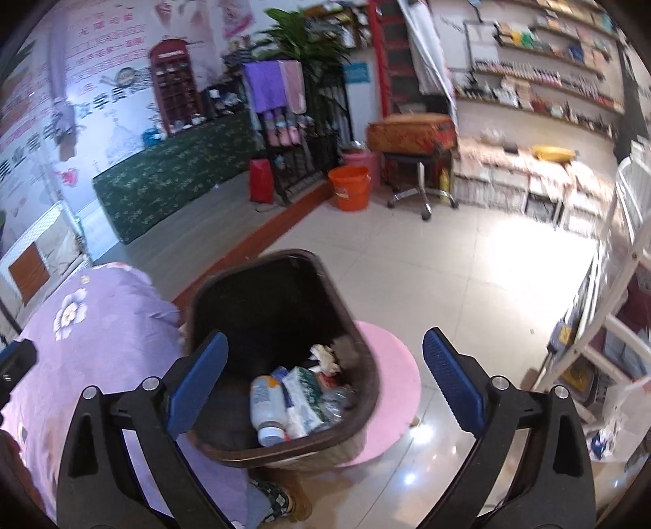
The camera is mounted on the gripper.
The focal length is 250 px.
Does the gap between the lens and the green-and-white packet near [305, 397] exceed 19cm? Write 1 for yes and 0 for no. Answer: 1
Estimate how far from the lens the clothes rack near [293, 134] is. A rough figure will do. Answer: 155cm
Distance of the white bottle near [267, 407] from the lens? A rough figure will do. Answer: 35cm
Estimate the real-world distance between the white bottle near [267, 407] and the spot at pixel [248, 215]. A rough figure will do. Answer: 149cm
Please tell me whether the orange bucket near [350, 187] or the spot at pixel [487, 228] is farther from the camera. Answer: the orange bucket near [350, 187]
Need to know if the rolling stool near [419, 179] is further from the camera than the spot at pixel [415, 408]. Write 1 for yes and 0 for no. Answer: 1
